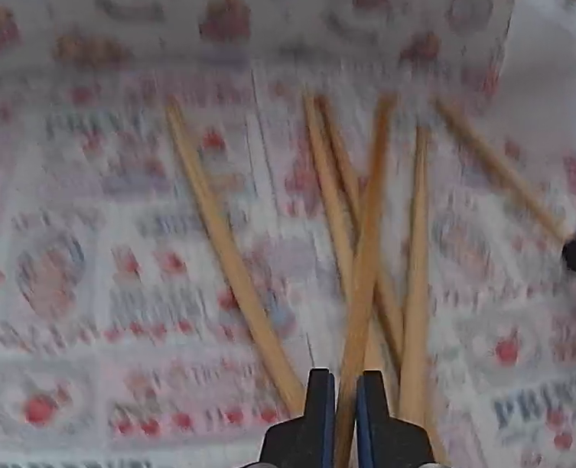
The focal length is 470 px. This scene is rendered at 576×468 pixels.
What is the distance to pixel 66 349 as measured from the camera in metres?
0.148

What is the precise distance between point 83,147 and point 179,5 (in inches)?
3.65

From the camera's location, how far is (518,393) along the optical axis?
16.0 cm

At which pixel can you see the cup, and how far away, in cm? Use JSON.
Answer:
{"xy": [562, 56], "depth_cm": 21.1}

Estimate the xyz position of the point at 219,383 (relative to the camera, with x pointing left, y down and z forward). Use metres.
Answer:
(0.023, 0.049, 0.150)

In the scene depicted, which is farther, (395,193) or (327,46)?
(327,46)

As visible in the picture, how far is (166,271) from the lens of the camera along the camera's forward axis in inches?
6.85

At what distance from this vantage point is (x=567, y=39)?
0.658 ft

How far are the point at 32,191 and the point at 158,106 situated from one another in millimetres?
80

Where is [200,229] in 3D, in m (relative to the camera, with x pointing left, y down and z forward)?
(0.036, -0.002, 0.189)

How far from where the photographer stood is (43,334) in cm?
15.0

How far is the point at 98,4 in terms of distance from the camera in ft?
0.705

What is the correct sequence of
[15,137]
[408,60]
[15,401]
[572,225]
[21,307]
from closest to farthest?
[15,401], [21,307], [15,137], [572,225], [408,60]

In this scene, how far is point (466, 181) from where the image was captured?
0.765 ft

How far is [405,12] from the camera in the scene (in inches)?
10.42

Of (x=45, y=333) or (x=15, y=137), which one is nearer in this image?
(x=45, y=333)

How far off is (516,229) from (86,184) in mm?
207

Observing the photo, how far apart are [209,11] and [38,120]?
108 millimetres
